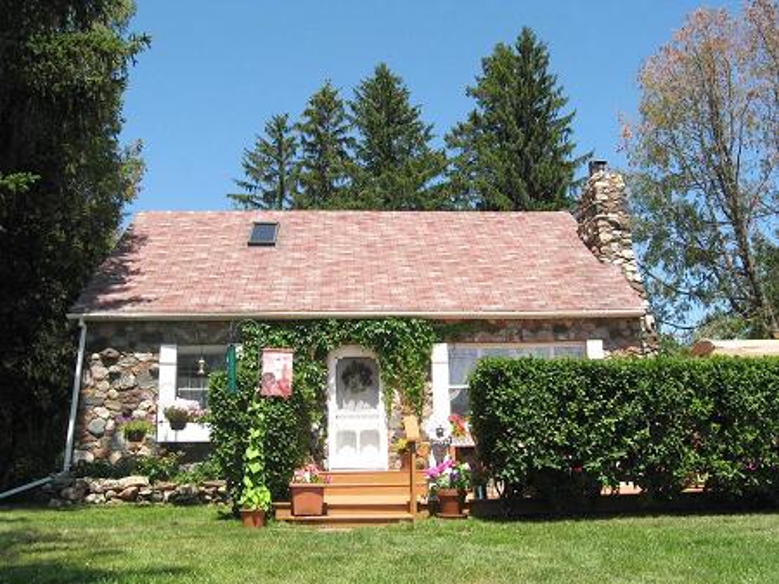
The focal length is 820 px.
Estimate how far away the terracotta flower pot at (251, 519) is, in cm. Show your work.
Endpoints: (240, 518), (265, 518)
Real size ~ 27.4 cm
Apparent size = 265 - 240 = 25 px
Depth = focal length * real size / apparent size = 820 * 27.4 / 25 = 898.7 cm
